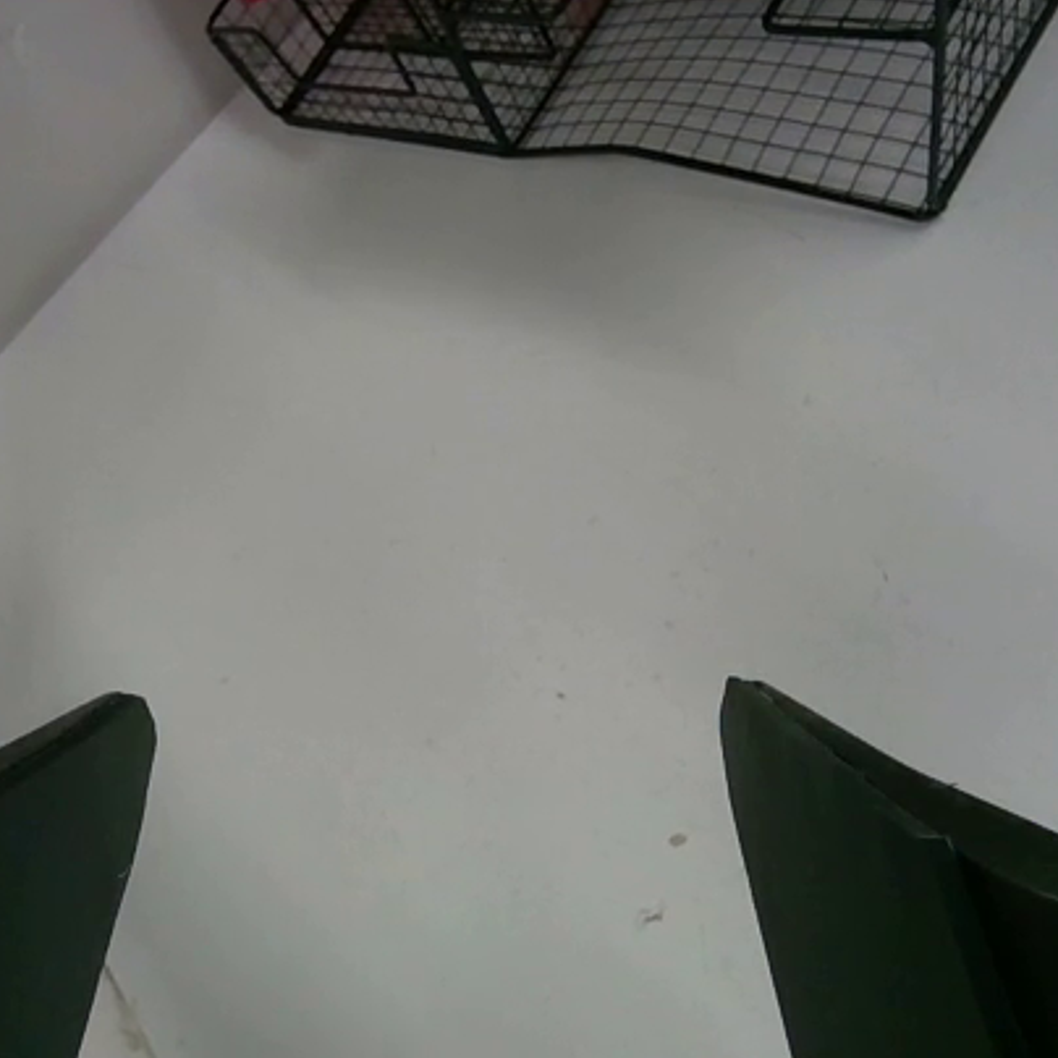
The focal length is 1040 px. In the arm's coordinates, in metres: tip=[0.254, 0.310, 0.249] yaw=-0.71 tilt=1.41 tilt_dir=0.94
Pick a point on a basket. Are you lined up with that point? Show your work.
Basket: at (828, 69)
Going straight down, the gripper lands at: (758, 951)
Error right in the picture ~ 0.088 m
Error up in the picture ~ 0.361 m
Picture right, in the arm's axes = (cos(yaw), sin(yaw)) = (cos(-0.71), sin(-0.71)) = (0.758, -0.652)
Picture up, in the arm's axes = (-sin(yaw), cos(yaw)) = (0.652, 0.758)
Move = error right * picture right + error up * picture up = 0.088 * (0.758, -0.652) + 0.361 * (0.652, 0.758) = (0.302, 0.216) m
New position = tip + move = (0.254, 0.310) + (0.302, 0.216) = (0.556, 0.526) m
Distance to move = sqrt(0.302**2 + 0.216**2) = 0.371 m
Lined up (within 0.02 m)? 0.371 >= 0.02, so no
